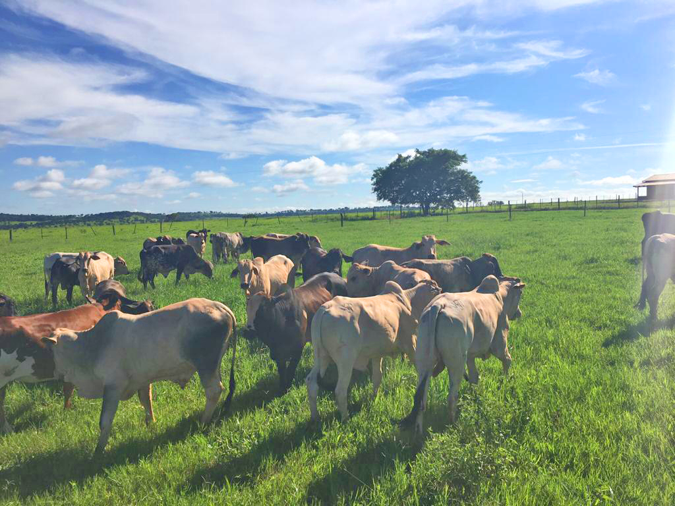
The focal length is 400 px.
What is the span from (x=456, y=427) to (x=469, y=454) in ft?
2.89

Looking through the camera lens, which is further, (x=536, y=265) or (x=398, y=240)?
(x=398, y=240)

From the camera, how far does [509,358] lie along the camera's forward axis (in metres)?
6.18

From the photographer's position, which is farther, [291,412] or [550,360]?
[550,360]

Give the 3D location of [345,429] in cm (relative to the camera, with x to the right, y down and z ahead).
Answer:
(9, 219, 492)

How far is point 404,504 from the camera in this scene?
12.1 feet

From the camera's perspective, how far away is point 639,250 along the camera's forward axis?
1716cm

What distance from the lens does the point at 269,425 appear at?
5098 mm

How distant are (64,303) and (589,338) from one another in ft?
47.8

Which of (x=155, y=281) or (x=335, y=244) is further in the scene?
(x=335, y=244)

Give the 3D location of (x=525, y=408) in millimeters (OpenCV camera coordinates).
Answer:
(2398, 1978, 5055)

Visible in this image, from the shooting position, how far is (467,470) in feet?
12.5

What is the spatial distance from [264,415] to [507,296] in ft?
14.3

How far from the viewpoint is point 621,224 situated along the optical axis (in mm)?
28219

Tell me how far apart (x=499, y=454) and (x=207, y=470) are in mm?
3071

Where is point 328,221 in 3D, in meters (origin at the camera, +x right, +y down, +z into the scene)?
(-1.35, -4.75, 60.16)

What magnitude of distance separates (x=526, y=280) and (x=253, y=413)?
10.3 m

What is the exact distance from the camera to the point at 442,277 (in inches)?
392

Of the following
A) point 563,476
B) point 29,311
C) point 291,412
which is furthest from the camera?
point 29,311

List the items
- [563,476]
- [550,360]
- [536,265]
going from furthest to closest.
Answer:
[536,265]
[550,360]
[563,476]

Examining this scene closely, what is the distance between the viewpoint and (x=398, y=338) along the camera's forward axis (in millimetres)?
6152

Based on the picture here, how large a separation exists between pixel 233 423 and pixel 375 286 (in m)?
4.80

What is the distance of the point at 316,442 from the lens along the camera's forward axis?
15.4ft
